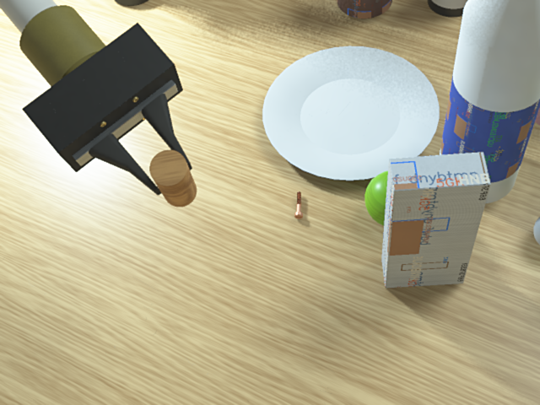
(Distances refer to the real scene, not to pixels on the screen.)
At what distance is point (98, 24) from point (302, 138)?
36.8 cm

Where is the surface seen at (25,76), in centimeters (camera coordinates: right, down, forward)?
(-33.2, -17.1, 98.6)

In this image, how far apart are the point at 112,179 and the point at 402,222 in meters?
0.382

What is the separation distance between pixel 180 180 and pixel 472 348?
344 millimetres

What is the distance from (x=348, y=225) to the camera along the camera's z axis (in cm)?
80.8

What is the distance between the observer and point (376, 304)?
29.62 inches

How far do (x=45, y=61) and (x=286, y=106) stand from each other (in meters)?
0.354

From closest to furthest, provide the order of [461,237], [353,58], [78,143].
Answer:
[78,143] → [461,237] → [353,58]

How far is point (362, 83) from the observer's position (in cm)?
91.8

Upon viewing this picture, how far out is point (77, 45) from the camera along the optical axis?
0.612 metres

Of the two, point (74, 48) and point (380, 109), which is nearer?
point (74, 48)

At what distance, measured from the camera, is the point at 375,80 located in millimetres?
918

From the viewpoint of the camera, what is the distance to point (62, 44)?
2.005 ft

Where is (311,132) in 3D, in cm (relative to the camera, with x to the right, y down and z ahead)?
(5.1, -8.4, 88.1)

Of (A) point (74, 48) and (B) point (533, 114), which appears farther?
(B) point (533, 114)

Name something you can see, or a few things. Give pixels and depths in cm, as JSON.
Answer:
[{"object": "box", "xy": [432, 218], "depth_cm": 65.0}]

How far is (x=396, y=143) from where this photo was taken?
855 mm

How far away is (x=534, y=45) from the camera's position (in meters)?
0.614
